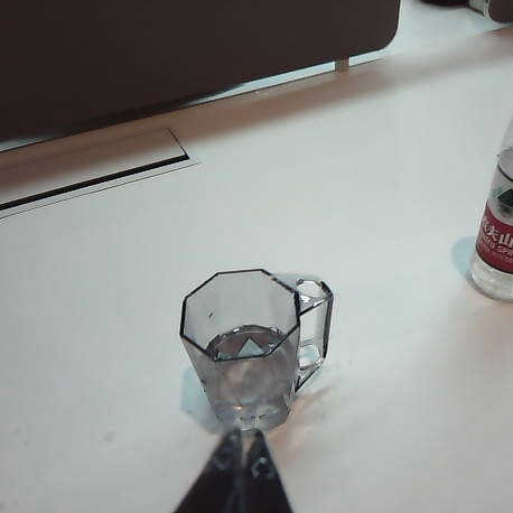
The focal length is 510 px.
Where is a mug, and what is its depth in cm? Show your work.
Pixel: (253, 325)
Endpoints: (242, 428), (262, 269)
Size in pixels = sqrt((262 - 242)^2 + (428 - 269)^2) = 160 px
Real size ≈ 11.6 cm
Depth = focal length * real size / size in pixels = 510 * 11.6 / 160 = 37.0 cm
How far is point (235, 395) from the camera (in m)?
0.334
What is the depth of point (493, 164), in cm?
63.8
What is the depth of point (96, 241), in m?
0.548
